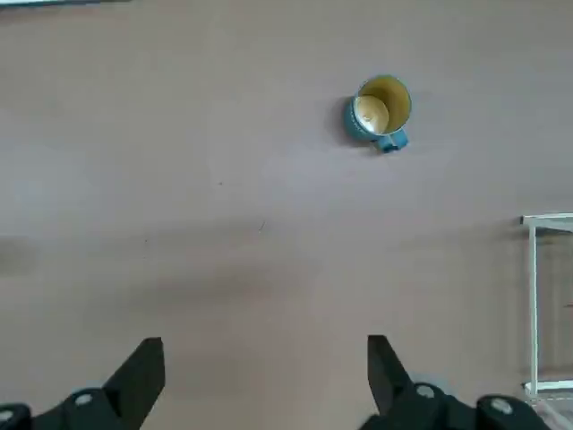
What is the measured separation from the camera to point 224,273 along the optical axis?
1.891 ft

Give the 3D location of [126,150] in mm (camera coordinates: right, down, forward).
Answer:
(-261, -108, 560)

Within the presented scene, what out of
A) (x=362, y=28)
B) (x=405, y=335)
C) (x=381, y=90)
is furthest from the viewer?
(x=405, y=335)

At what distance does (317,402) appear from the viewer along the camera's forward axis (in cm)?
59.2

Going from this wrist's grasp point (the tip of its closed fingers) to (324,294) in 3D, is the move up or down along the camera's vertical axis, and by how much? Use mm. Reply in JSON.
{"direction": "down", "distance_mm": 75}

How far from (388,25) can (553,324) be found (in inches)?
22.35

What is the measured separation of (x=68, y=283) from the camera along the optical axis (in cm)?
57.6

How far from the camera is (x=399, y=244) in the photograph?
573mm

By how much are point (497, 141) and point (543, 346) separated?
0.36 metres

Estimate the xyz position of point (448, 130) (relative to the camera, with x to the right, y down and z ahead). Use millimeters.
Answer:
(260, -140, 559)

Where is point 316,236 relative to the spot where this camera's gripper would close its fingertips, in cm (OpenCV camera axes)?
(5.6, -2.1, 41.6)

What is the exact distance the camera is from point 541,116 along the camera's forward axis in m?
0.56

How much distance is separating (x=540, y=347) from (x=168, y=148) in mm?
707

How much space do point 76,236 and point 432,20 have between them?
0.68 m

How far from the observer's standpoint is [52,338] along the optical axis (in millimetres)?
583

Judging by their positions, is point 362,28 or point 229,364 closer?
point 362,28

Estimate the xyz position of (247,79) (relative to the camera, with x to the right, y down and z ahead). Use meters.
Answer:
(-0.064, -0.220, 0.553)

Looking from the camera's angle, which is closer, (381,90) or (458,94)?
(381,90)

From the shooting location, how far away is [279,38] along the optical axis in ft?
1.80

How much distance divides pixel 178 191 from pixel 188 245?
91 millimetres

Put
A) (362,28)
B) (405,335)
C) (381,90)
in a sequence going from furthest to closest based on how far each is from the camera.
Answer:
(405,335) > (362,28) > (381,90)

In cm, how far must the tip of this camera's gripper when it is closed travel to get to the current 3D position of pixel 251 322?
44.8

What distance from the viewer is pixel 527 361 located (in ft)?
1.93

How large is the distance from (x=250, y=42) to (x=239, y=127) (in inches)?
5.32

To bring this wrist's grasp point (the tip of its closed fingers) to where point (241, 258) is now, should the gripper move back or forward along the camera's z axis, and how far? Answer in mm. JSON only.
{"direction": "forward", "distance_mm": 419}

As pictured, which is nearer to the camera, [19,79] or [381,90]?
[381,90]

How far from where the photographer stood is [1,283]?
22.61 inches
